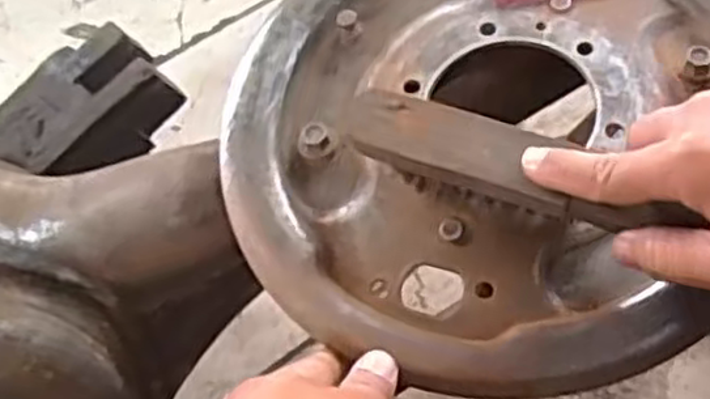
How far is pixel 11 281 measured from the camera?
0.45m

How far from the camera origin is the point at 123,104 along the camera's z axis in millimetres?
701

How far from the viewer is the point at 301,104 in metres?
0.49

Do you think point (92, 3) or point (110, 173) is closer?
point (110, 173)

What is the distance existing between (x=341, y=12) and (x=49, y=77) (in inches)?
12.86

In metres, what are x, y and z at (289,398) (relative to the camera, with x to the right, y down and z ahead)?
(-0.021, 0.068, 0.318)

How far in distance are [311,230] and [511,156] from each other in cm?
11.0

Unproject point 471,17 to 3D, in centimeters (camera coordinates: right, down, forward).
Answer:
(6.7, -10.4, 49.4)

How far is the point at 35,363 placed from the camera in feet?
1.45

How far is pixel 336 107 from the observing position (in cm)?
48.8

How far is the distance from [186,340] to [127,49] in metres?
0.30

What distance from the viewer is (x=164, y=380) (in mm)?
523

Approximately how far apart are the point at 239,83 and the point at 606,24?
0.20 m

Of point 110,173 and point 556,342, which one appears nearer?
point 556,342

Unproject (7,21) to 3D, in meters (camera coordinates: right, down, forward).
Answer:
(-0.388, -0.205, 1.070)

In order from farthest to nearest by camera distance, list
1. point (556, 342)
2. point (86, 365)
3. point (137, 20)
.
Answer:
point (137, 20)
point (86, 365)
point (556, 342)

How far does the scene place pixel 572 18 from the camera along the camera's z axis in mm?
479

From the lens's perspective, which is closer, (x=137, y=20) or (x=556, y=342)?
(x=556, y=342)

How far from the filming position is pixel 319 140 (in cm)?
46.2

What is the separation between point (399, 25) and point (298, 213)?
5.15 inches

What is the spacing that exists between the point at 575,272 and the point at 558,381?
57 mm

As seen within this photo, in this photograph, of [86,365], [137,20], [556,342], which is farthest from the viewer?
[137,20]

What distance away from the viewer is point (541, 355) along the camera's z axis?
0.38 metres
